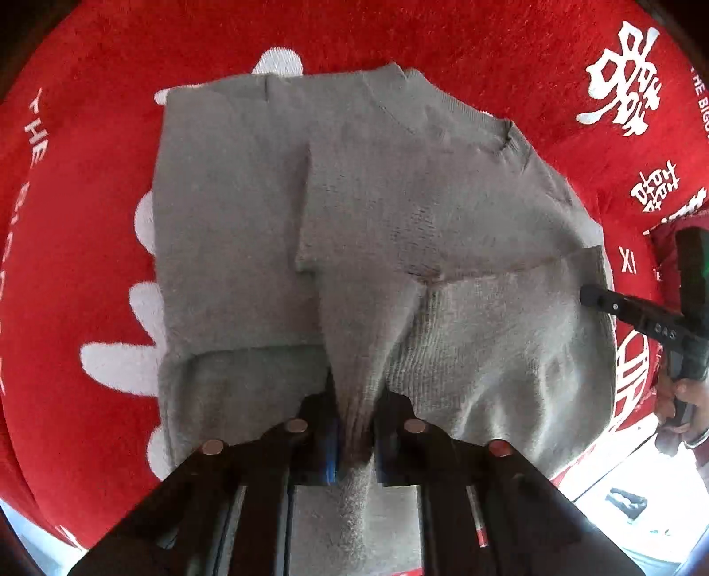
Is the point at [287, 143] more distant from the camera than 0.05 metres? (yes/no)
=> yes
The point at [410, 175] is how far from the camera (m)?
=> 0.147 metres
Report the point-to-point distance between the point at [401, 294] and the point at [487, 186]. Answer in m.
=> 0.114 metres
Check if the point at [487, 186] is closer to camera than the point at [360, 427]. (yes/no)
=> no
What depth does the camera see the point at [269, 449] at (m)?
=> 0.067 metres
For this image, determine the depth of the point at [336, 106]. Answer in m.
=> 0.144 metres
